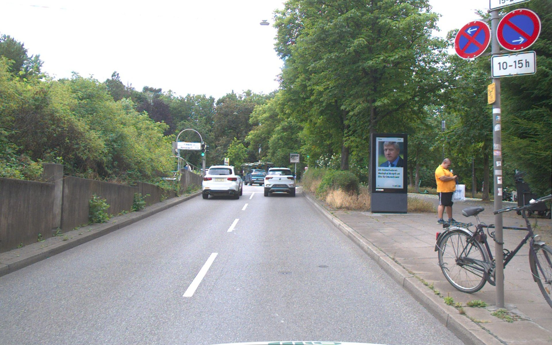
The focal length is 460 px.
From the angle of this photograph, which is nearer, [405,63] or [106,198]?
[106,198]

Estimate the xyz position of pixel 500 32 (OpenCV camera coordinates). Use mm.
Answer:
(2192, -1297, 4613)

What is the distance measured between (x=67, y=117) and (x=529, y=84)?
9.73 meters

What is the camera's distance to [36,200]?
8.54m

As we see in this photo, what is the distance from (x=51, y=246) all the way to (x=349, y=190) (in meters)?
11.2

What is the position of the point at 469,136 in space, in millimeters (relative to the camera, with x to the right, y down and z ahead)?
(9331, -1537, 22933)

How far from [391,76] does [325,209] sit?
17.2ft

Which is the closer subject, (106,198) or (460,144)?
(106,198)

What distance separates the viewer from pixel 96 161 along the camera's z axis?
13334mm

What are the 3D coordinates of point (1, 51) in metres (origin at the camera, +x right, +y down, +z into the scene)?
(-5.09, -2.07, 8.49)

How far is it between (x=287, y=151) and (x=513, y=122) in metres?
45.8

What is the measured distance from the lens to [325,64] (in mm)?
16628

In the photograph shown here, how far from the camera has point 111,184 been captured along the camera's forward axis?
1264cm

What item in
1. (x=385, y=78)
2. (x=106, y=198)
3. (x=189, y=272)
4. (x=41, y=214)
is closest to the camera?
(x=189, y=272)

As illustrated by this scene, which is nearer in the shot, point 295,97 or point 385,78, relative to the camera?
point 385,78

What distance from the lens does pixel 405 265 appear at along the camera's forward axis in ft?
23.1

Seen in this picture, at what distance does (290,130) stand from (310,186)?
1076 inches

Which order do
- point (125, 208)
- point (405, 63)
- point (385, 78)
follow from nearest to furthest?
point (125, 208) → point (405, 63) → point (385, 78)

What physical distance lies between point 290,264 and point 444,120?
3128 cm

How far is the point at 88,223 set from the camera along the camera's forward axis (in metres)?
11.1

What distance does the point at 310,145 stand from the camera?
31325mm

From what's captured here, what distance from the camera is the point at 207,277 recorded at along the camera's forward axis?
269 inches

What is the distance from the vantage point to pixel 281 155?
5496 centimetres
